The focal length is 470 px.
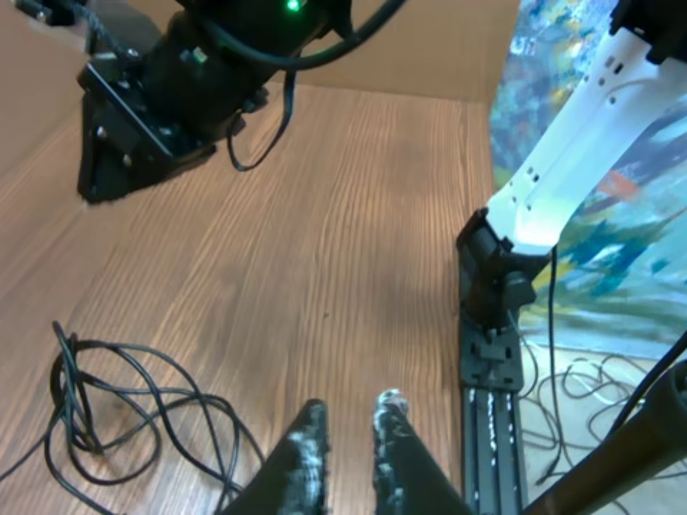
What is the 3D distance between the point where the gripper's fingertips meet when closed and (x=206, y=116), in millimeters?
226

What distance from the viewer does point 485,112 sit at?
93.2 centimetres

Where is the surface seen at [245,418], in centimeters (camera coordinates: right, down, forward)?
(-10.5, 17.4, 50.4)

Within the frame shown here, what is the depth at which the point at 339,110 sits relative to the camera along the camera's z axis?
920mm

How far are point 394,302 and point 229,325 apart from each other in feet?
0.693

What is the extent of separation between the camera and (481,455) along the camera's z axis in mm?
459

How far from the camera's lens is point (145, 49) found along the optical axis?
277 mm

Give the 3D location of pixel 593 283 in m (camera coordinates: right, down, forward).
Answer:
(0.726, 0.077, 1.322)

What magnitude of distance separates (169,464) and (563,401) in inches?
52.04

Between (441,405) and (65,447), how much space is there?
39.7 centimetres

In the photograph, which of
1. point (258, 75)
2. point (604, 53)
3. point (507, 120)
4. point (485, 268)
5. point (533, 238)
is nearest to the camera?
point (258, 75)

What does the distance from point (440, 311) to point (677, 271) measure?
1014 mm

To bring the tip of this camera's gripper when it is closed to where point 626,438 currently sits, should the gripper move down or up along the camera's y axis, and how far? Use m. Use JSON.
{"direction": "down", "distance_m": 0.054}

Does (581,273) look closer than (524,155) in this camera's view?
No

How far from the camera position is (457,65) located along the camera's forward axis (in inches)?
35.87

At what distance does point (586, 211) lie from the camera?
113.4cm

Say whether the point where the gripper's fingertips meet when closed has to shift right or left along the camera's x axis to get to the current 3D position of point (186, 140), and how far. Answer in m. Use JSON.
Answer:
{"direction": "left", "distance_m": 0.093}

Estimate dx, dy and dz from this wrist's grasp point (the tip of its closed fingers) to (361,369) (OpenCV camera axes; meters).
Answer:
(0.019, 0.097, 0.448)

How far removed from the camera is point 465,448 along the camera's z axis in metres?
0.465

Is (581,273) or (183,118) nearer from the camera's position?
(183,118)

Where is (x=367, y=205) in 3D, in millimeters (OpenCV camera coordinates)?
(38, -82, 735)

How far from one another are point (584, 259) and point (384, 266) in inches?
33.68

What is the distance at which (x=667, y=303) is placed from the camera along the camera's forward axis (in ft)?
4.393

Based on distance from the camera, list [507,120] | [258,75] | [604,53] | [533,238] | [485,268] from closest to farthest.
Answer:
[258,75]
[604,53]
[533,238]
[485,268]
[507,120]

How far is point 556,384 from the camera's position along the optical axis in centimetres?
147.3

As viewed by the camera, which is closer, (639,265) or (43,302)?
(43,302)

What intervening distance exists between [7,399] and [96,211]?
30.5 centimetres
